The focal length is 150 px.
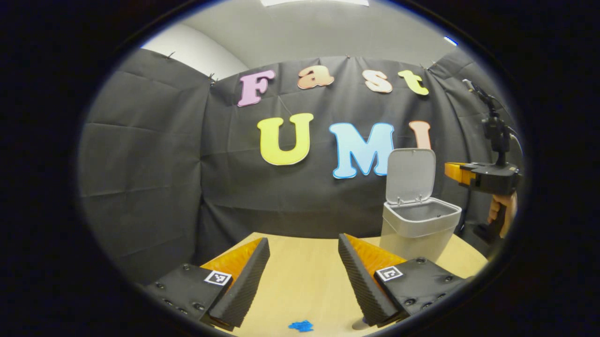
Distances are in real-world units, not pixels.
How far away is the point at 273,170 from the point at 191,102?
0.956 m

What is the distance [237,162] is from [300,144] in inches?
16.54

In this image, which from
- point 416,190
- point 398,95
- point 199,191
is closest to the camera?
point 416,190

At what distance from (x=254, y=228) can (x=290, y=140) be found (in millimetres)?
678

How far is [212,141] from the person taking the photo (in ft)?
3.124

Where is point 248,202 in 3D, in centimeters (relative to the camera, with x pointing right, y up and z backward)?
(-31.9, -20.9, -88.5)

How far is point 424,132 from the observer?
0.722 meters

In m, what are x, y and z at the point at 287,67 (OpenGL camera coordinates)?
(-0.094, 0.901, -0.863)

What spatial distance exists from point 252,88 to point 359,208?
1175mm

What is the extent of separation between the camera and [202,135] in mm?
962

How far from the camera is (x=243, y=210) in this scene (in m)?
0.899

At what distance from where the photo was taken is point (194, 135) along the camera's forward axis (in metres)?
0.924

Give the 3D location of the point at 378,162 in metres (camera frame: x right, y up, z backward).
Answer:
(0.439, 0.066, -0.757)

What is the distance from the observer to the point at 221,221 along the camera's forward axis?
93.2 centimetres

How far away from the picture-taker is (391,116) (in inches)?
29.73

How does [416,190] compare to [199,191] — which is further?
[199,191]

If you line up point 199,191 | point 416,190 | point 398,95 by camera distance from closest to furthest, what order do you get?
point 416,190
point 398,95
point 199,191

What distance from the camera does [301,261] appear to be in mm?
566

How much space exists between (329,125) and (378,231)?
0.762 metres

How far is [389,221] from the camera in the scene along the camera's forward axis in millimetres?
389

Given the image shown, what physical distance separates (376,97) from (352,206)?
79.6 cm

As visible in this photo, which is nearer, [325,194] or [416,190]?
[416,190]
